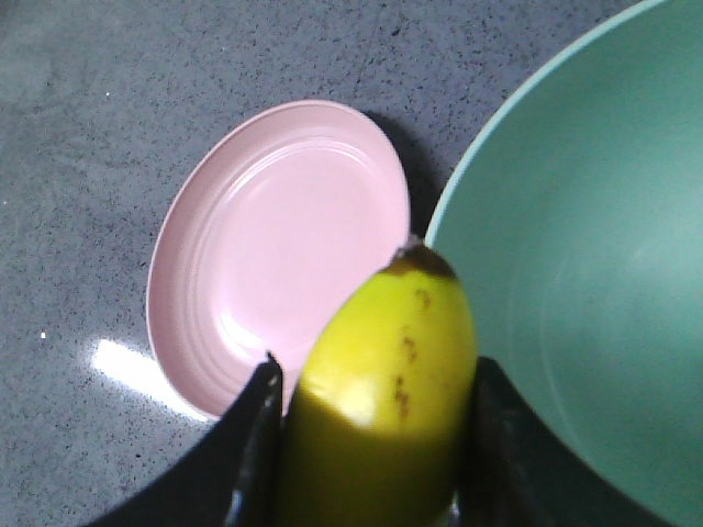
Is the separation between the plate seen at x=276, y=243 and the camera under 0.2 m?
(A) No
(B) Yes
A
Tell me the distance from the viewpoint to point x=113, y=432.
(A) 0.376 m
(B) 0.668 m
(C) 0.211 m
A
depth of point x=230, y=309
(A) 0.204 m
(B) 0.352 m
B
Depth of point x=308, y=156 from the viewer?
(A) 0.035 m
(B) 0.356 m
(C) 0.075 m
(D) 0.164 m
B
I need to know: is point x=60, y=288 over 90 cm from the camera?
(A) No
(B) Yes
A
